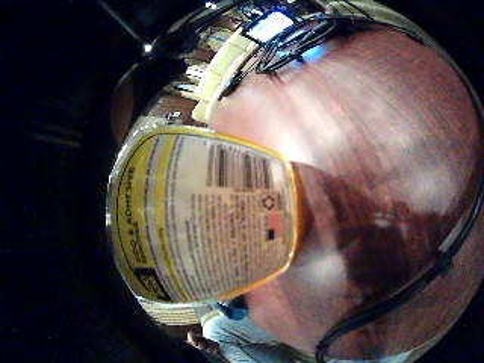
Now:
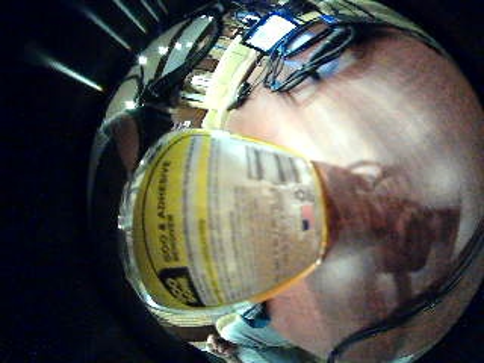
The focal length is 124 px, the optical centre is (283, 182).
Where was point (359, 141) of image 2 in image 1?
[332, 102]
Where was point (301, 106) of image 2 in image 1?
[285, 83]
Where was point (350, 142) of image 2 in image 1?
[324, 104]
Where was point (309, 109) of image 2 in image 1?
[291, 84]
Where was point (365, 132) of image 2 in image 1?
[338, 95]
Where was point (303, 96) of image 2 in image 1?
[288, 75]
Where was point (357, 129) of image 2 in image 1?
[331, 93]
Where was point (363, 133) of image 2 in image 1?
[336, 96]
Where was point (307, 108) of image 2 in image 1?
[290, 83]
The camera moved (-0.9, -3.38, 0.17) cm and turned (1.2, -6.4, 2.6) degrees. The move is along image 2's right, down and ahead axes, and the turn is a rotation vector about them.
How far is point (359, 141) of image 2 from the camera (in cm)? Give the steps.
In image 1: (332, 102)
Lens distortion: too large to triangulate
Depth by eye ≈ 7.3 cm
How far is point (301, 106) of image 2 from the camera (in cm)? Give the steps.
In image 1: (285, 83)
Lens distortion: too large to triangulate
Depth by eye ≈ 11.4 cm
